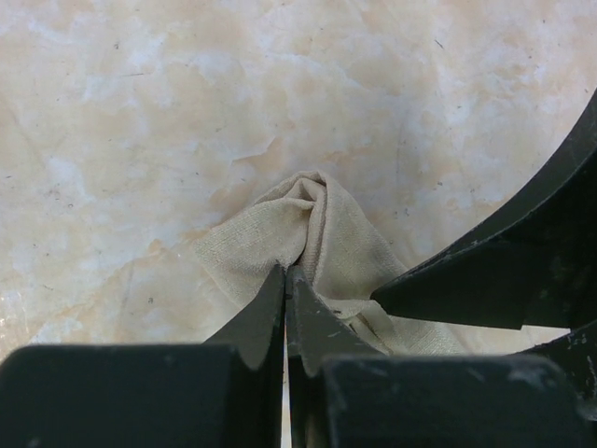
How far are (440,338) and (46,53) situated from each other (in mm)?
245

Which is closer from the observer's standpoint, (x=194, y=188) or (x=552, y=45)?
(x=194, y=188)

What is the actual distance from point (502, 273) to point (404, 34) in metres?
0.156

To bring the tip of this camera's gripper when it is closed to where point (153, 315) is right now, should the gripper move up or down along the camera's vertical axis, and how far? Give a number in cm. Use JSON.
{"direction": "down", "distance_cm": 2.4}

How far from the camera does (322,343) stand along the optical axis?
8.0 cm

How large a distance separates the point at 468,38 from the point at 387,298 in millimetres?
176

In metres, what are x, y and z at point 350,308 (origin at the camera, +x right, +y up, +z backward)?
(0.023, -0.037, -0.178)

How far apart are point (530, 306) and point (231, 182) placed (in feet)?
0.467

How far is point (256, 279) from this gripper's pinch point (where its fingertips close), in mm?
17

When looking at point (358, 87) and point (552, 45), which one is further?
point (552, 45)

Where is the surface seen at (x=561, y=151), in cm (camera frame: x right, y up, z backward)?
(8.5, 2.3, -13.1)

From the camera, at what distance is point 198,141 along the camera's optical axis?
0.656 feet

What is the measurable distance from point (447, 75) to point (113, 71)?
186 mm

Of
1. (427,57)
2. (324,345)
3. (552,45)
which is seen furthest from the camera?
(552,45)

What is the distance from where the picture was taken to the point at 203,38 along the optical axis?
0.671 feet

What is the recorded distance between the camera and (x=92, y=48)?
0.622 feet

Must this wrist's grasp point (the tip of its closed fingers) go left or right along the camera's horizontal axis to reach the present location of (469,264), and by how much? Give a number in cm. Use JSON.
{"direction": "right", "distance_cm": 6.8}

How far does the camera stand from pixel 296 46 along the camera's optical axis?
0.218 meters

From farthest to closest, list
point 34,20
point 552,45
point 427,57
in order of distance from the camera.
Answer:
point 552,45, point 427,57, point 34,20

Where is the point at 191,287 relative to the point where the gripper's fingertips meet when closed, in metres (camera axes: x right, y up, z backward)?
(-0.048, -0.011, -0.045)

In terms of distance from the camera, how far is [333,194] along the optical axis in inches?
6.67

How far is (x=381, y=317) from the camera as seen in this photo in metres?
0.206

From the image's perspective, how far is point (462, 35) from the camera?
0.813ft

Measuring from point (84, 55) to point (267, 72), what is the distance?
8.9 cm

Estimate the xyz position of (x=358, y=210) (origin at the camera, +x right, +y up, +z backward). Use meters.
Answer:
(0.026, 0.006, -0.178)

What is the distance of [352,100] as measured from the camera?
0.224 m
